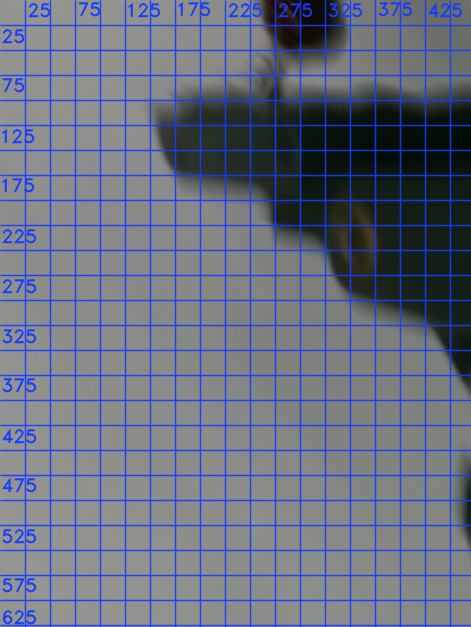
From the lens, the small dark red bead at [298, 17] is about 87 mm away.
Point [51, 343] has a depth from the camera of 186 mm.
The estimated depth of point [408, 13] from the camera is 138 mm.
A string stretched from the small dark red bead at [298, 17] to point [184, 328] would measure 93 mm.
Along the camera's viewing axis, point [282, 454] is 168 mm out.
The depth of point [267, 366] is 165 mm.
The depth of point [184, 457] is 178 mm.
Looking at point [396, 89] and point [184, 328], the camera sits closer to point [396, 89].
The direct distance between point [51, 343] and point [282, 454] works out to 56 mm.
